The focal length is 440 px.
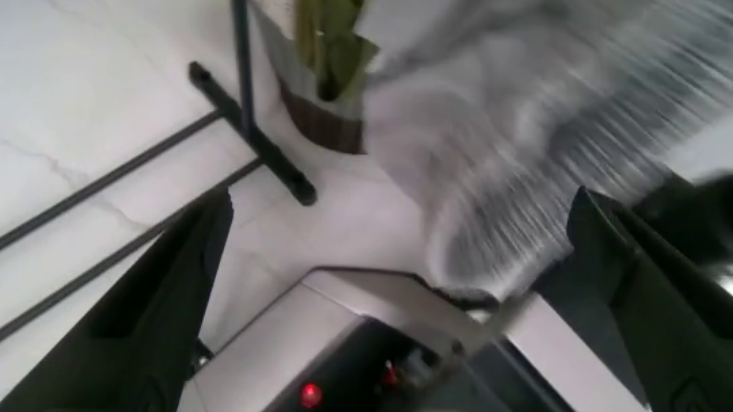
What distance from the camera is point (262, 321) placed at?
57.8cm

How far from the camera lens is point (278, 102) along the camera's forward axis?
0.992 meters

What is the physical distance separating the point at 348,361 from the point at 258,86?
66.9cm

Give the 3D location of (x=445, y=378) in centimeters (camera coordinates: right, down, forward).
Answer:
(6.6, 14.3, 36.0)

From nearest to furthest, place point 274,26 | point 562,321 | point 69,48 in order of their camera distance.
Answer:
point 562,321
point 274,26
point 69,48

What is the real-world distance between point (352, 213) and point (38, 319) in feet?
1.961

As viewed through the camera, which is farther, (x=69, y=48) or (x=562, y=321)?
(x=69, y=48)

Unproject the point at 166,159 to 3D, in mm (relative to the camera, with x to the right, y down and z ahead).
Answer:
(-409, -96, 901)

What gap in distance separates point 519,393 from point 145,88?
94.2 centimetres

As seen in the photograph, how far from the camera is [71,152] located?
2.863 ft

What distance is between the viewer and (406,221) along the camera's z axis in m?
0.961

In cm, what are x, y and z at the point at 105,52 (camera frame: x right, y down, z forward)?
(-57.4, -33.9, 96.7)

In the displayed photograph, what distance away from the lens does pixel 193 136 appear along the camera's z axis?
93.0 cm

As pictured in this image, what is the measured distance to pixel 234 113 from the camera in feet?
3.084

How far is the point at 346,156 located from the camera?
0.988 metres

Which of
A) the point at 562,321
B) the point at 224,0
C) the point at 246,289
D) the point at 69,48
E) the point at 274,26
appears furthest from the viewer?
the point at 224,0

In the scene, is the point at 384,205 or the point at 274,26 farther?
the point at 384,205

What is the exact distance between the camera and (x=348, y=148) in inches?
37.94

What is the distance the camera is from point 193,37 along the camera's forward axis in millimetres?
1025

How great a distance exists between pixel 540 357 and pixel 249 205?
67.2cm

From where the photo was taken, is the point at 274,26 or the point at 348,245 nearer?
the point at 274,26

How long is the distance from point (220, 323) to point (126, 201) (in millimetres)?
305

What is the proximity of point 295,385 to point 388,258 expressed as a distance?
41.7 cm
